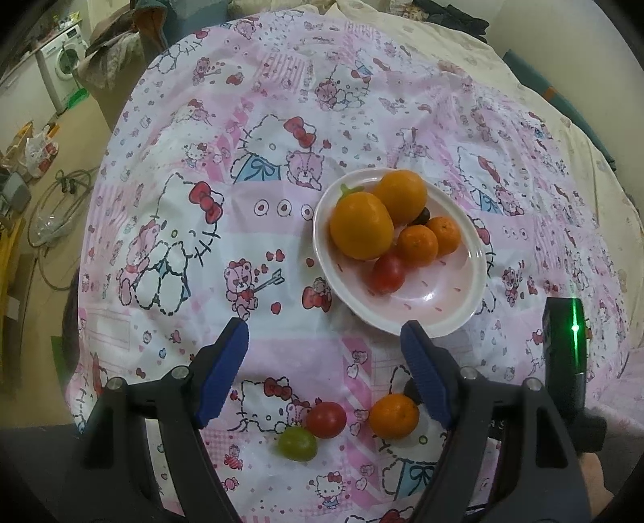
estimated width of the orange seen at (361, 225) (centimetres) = 5
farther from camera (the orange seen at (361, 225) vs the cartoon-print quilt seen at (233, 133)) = cartoon-print quilt
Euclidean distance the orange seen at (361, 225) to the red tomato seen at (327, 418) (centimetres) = 16
